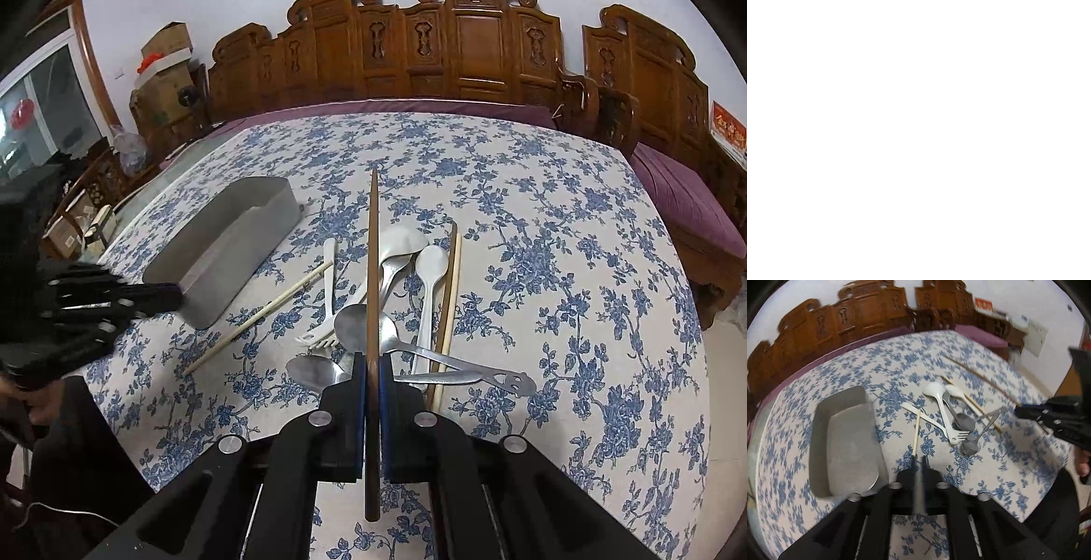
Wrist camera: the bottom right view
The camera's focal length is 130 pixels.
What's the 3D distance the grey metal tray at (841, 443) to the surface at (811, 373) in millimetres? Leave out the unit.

509

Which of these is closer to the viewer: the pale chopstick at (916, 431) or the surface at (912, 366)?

pale chopstick at (916, 431)

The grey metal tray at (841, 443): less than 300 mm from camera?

yep

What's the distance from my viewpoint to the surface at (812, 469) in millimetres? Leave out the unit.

154

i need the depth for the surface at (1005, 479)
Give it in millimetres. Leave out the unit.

183

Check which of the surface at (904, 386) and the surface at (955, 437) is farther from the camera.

surface at (904, 386)

